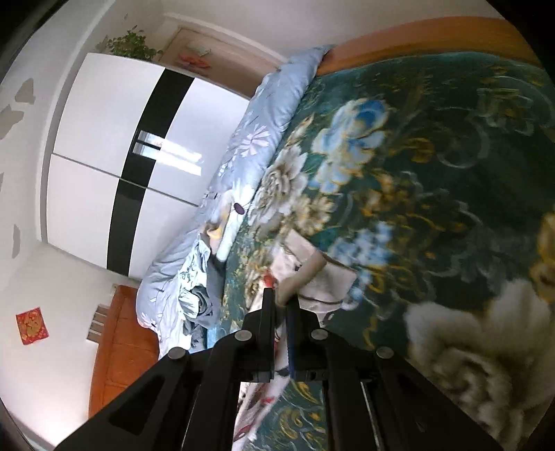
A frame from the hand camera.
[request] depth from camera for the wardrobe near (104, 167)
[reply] It's 1335 mm away.
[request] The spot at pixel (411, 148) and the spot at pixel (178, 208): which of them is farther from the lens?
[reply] The spot at pixel (178, 208) is the farther one.
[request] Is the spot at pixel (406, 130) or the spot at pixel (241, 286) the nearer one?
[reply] Going with the spot at pixel (406, 130).
